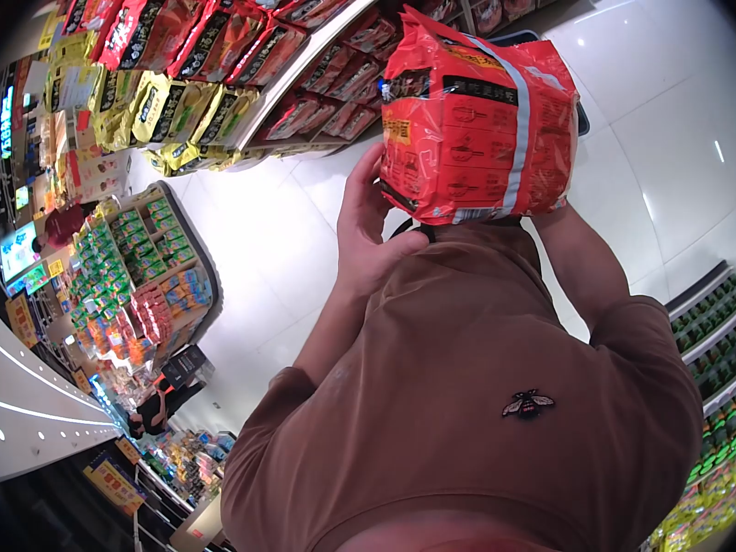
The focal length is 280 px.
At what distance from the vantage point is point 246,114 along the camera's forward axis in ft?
2.134

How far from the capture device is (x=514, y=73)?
16.1cm

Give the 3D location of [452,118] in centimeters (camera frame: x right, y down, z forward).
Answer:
(5.7, -10.9, 16.8)

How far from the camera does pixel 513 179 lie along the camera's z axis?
201mm

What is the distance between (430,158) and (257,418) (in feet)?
1.049

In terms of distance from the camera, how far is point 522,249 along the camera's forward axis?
42.3cm

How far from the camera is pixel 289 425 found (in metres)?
0.223

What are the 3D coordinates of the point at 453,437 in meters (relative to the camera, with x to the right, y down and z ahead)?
(0.054, 0.103, 0.153)

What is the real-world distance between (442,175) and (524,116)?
0.089 meters

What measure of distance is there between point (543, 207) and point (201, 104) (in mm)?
763

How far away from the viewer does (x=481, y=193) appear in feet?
0.657

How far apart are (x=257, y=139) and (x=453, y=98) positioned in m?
0.806

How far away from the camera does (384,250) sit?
25.9 cm

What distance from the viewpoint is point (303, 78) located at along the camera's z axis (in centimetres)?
65.2

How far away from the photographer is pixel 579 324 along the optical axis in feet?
1.114

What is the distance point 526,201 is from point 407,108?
0.431 ft

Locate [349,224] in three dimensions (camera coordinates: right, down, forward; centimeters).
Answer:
(-1.8, -5.2, 28.0)
